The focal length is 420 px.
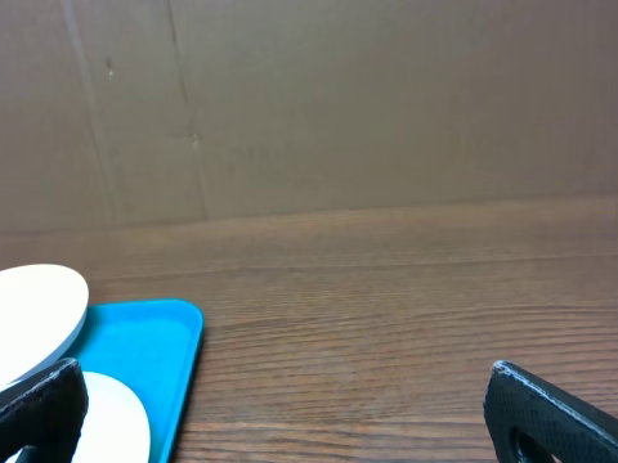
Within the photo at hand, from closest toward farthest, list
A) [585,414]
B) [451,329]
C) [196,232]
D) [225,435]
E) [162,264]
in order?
[585,414] < [225,435] < [451,329] < [162,264] < [196,232]

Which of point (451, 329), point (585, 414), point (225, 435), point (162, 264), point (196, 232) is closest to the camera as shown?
point (585, 414)

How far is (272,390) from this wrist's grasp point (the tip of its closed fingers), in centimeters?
25.2

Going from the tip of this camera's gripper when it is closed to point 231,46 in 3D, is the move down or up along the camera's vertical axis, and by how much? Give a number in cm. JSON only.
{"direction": "up", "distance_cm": 27.4}

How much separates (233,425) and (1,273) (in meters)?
0.336

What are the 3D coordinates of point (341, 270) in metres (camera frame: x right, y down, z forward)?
(0.036, 0.044, 0.479)

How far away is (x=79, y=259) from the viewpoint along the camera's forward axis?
0.554 meters

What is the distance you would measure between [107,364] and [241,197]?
0.323 meters

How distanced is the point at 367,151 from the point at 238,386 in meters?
0.378

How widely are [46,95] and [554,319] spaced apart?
668 millimetres

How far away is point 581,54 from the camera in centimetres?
53.3

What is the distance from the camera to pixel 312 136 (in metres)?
0.583

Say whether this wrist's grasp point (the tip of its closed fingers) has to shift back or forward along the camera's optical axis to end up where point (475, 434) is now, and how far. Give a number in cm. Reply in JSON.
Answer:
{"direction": "forward", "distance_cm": 18.8}

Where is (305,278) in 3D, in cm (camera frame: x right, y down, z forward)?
(-0.4, 5.3, 47.0)

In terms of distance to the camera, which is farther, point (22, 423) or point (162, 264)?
point (162, 264)

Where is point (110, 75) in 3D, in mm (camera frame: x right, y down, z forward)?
(-270, -213, 548)

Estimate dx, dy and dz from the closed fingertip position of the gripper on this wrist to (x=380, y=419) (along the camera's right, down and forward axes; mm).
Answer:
(56, 99, 204)

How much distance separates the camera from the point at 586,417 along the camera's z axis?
0.069 meters

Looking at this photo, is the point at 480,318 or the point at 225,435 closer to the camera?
the point at 225,435

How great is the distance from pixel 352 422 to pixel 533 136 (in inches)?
18.65

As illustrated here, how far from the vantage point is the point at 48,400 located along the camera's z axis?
78 mm

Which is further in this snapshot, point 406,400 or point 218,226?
point 218,226

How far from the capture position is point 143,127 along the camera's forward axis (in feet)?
1.900

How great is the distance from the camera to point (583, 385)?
0.314 meters

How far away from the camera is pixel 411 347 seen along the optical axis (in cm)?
36.0

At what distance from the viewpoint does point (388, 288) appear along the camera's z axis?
441mm

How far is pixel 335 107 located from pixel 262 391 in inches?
15.14
